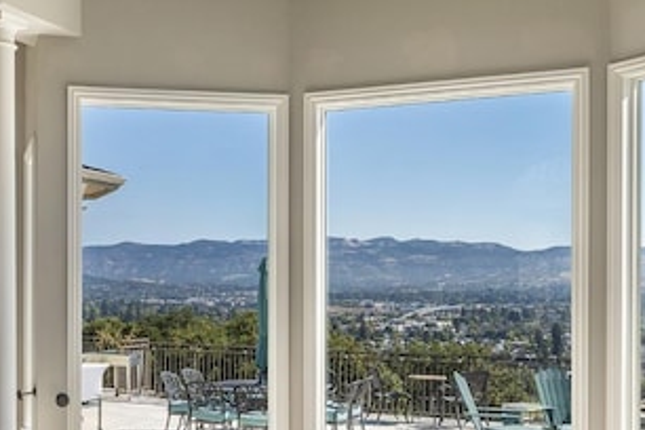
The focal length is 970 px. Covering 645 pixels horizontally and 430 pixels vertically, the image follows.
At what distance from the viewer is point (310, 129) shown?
19.4 feet

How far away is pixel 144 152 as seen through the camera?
5.81 m

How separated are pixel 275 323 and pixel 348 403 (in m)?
0.65

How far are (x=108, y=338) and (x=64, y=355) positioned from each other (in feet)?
1.01

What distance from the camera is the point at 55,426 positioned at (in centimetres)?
548

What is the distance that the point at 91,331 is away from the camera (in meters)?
5.68

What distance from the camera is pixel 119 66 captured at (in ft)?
18.7

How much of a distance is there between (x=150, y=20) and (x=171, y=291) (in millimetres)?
1631

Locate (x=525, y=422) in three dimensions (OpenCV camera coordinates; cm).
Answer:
(113, 117, 560)

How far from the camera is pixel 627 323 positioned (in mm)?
5316

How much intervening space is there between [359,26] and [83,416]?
283 centimetres

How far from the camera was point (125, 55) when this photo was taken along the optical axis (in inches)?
225

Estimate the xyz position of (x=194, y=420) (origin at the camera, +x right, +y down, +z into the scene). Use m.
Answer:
(-0.77, 1.25, 5.80)

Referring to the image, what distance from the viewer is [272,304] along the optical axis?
5826 mm

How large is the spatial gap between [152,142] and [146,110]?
192 mm

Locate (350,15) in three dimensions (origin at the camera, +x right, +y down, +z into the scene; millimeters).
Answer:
(156, -1174, 5907)

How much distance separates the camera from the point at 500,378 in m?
5.67

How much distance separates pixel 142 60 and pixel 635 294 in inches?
120
